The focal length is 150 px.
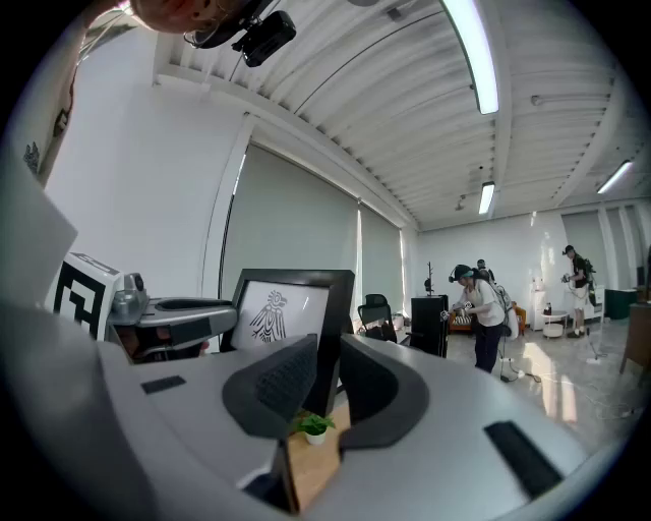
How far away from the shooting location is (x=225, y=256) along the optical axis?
1057 mm

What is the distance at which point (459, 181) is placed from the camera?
6.704 feet

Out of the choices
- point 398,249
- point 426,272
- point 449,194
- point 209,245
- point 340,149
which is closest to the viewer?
point 209,245

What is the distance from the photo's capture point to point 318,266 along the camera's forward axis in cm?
173.5

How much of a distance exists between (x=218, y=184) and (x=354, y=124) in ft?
5.05

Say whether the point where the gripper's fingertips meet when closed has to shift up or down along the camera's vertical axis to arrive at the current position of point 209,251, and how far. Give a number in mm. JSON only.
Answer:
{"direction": "up", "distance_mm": 102}

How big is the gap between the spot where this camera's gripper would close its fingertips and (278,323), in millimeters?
48

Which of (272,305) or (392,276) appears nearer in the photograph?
(272,305)

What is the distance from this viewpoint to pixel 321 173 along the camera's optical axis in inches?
72.14

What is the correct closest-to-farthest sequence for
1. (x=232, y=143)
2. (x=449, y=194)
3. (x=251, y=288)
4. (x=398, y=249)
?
(x=251, y=288)
(x=232, y=143)
(x=449, y=194)
(x=398, y=249)

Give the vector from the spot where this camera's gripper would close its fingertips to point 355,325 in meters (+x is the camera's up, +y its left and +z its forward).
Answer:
(-0.890, -0.410, 1.987)

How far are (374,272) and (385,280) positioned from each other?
1.324 ft

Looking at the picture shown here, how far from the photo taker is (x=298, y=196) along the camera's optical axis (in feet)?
5.28

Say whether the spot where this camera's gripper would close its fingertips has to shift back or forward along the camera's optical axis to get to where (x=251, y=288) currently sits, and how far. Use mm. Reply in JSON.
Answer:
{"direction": "forward", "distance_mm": 65}

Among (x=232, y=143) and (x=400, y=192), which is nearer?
(x=232, y=143)

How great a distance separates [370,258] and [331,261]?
3.043 ft

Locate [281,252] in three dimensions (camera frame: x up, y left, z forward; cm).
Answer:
(6.3, 43.8, 142.3)

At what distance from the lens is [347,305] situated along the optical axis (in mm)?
115

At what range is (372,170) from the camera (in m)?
2.15

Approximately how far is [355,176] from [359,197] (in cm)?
39.2

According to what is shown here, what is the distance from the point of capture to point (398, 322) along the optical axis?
8.687 feet

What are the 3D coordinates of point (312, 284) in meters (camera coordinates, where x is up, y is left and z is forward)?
(-0.021, 0.012, 0.128)

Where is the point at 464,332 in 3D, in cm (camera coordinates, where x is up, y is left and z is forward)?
(-172.6, -324.6, 272.4)

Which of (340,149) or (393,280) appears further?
(393,280)

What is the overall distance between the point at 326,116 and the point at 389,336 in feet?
8.81

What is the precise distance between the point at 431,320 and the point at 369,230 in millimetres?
1668

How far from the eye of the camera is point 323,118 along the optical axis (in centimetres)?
132.9
